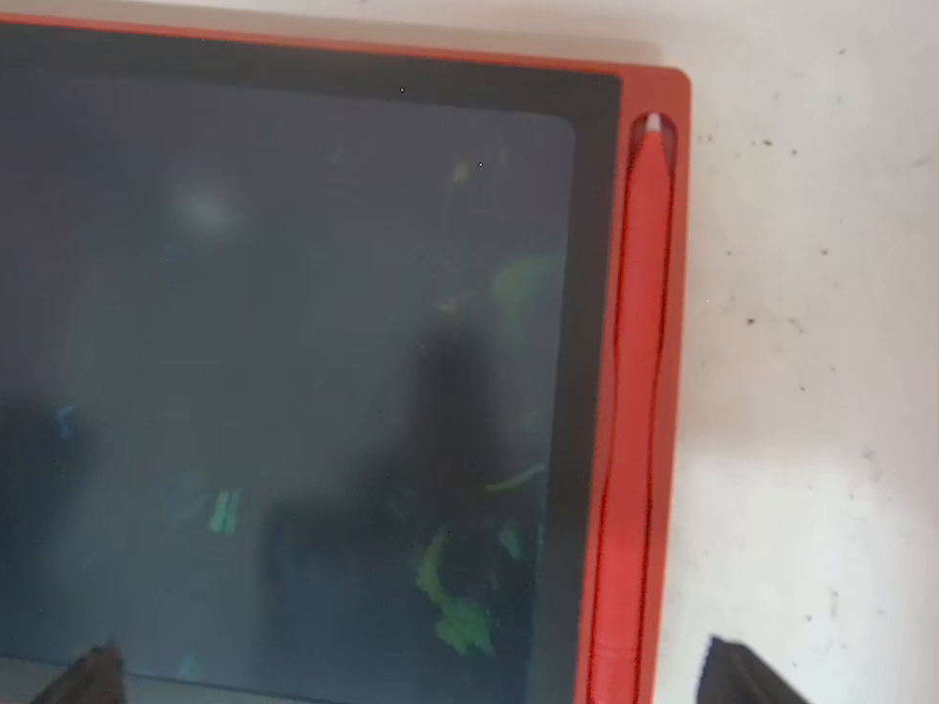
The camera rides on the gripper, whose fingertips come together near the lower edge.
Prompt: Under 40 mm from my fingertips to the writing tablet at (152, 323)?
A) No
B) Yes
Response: A

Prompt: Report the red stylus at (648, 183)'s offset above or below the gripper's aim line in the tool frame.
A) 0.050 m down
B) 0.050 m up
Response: B

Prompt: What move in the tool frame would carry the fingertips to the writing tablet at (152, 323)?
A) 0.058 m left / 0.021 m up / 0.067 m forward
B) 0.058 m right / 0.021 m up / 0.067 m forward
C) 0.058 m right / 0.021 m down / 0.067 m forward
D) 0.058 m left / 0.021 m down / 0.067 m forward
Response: A

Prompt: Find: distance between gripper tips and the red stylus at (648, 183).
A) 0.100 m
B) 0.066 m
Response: A

